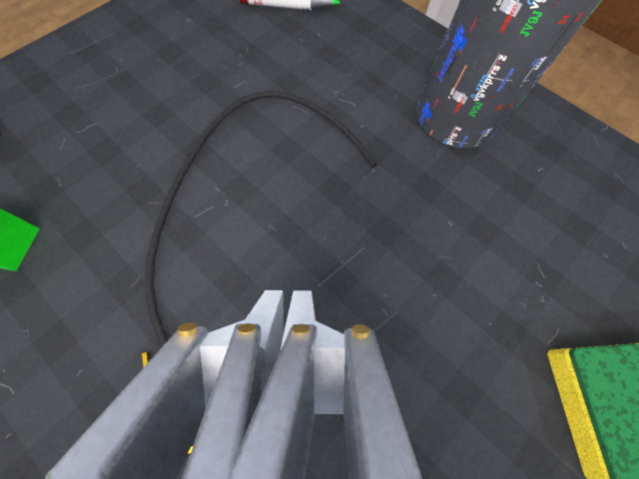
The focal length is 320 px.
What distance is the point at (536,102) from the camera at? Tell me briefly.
The point at (536,102) sits 27.4 cm from the camera.
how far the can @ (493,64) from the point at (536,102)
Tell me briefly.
The distance of the can @ (493,64) from the point at (536,102) is about 12.5 cm.
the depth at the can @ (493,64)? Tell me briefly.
Measured from the camera, the can @ (493,64) is 18.4 cm away.
